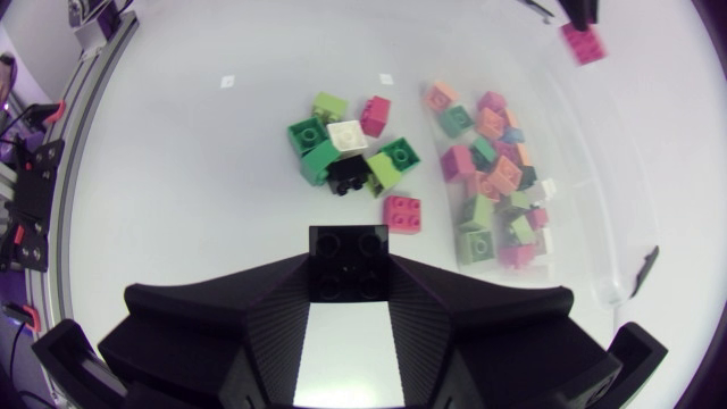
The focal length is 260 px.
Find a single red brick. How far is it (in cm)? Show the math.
Location: (403, 213)
Edges: (382, 214), (420, 214)
Size in pixels = 420 - 382 = 38 px
Actual size ≈ 3.6 cm
Distance from the camera = focal length * actual size / size in pixels = 260 * 3.6 / 38 = 24.6 cm
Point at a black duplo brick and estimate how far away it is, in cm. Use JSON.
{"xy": [349, 260], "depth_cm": 9.6}
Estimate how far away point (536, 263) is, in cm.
16.3
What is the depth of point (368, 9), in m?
0.37
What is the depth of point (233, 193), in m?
0.22
